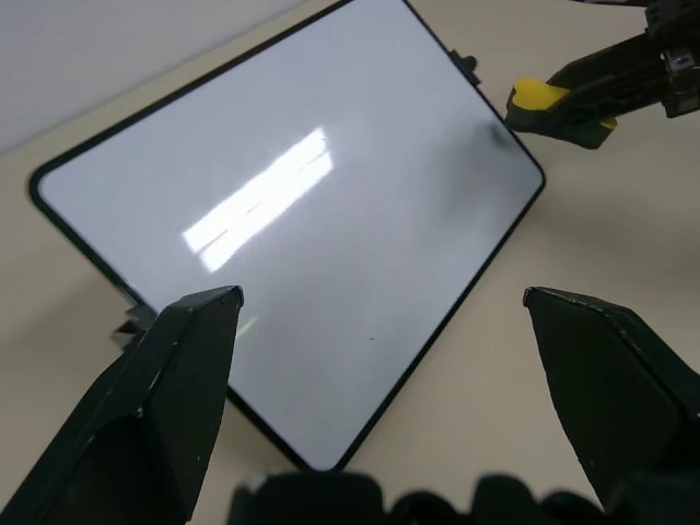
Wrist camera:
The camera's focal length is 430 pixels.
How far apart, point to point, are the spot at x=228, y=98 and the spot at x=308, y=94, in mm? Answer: 50 mm
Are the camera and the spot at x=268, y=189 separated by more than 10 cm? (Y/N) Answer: Y
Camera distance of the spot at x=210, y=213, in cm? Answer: 21.7 cm
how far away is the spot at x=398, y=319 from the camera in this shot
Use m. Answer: 0.246 m
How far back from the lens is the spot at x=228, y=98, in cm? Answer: 23.5 cm
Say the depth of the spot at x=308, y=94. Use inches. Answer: 10.2 in
